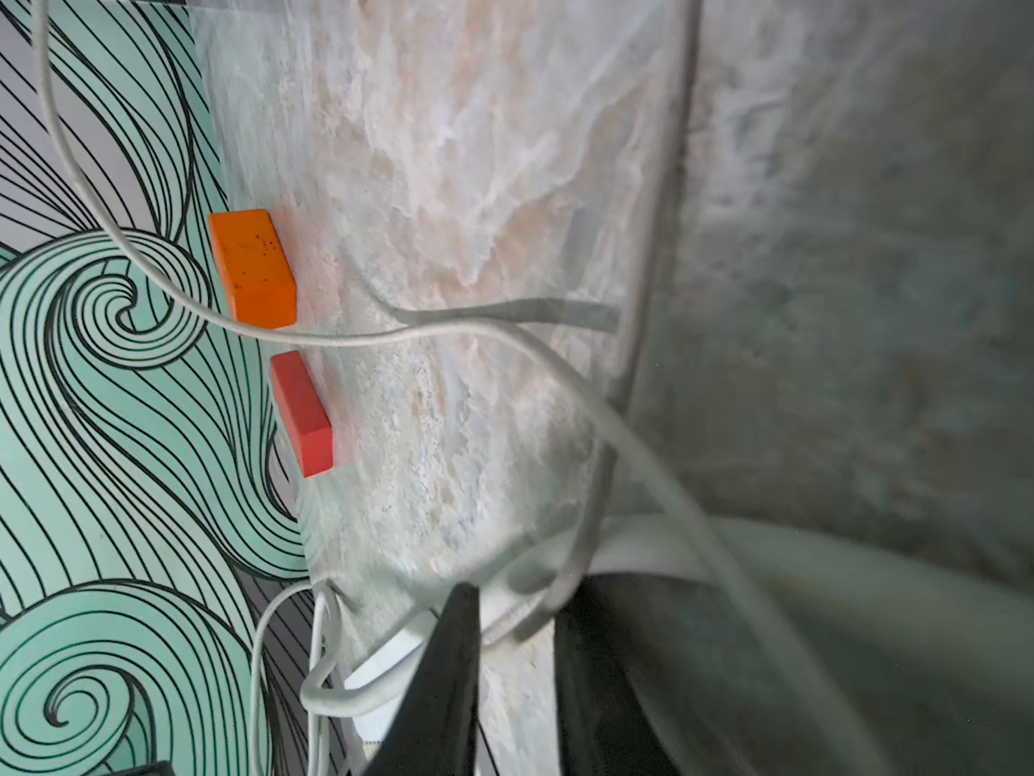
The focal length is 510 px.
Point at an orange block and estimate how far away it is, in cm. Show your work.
Pixel: (257, 279)
Edges: (235, 211), (273, 329)
Span in the image = √((273 - 235)² + (329 - 211)²) = 124 px
Physical span ≈ 6.4 cm
Depth = focal length · physical span / span in the image = 510 · 6.4 / 124 = 26.3 cm
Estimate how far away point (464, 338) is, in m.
0.109
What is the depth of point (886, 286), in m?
0.043
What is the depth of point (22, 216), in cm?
40.3
